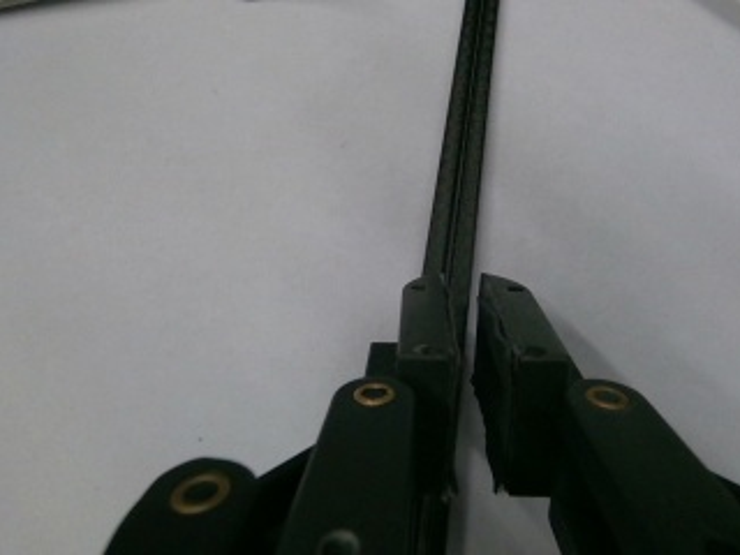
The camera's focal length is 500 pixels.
Operator: how far away is the point at (593, 260) from the camera in this shot
Use a full sentence.
Robot: From the lens, the point at (593, 260) is about 0.116 meters away.
Operator: What's the distance from my viewpoint to the point at (86, 357)? Use a full sentence.
Robot: The point at (86, 357) appears at a camera distance of 0.128 meters.
Operator: Am I right that the point at (153, 119) is closer to the camera than the point at (657, 248), or not?
Robot: No
Operator: please estimate depth for the point at (301, 401)
Use a full sentence.
Robot: The distance from the camera to the point at (301, 401) is 0.116 meters.
Operator: Estimate depth: the point at (595, 405). Use a full sentence.
Robot: The camera is separated from the point at (595, 405) by 0.063 meters.
Operator: How much distance separates the camera from the point at (479, 255)? Use a full sentence.
Robot: From the lens, the point at (479, 255) is about 0.109 meters away.
Operator: how far is it the point at (479, 255) to the point at (86, 357)
Use a full sentence.
Robot: The vector from the point at (479, 255) to the point at (86, 357) has a length of 0.098 meters.
